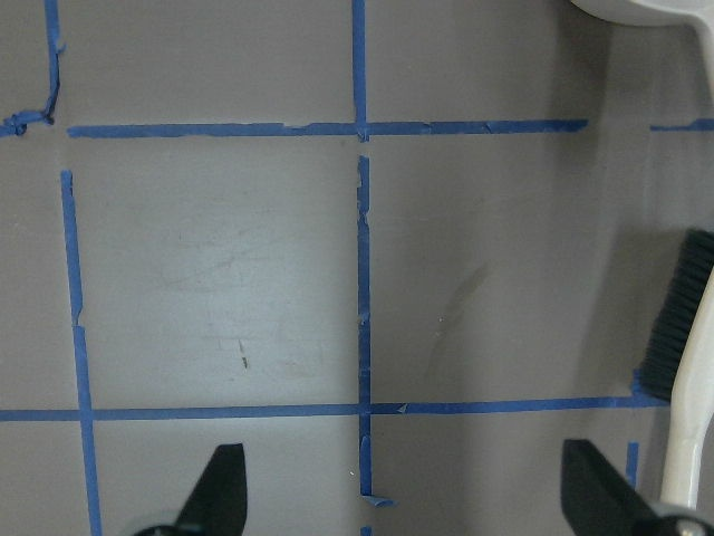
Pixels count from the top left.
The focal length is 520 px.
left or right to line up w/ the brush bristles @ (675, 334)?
Relative to the gripper, the brush bristles @ (675, 334) is on the right.
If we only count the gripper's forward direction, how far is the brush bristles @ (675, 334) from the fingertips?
The remaining forward travel before the fingers are even with the brush bristles @ (675, 334) is 11.3 in.
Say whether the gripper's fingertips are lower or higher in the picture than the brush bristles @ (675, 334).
The gripper's fingertips are lower in the picture.
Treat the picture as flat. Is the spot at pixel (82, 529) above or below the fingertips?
The spot at pixel (82, 529) appears below the fingertips in the picture.
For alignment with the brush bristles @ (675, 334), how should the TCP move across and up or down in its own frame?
Aligning the claw with the brush bristles @ (675, 334) in gripper coordinates takes 10.2 in to the right and 1.2 in down.
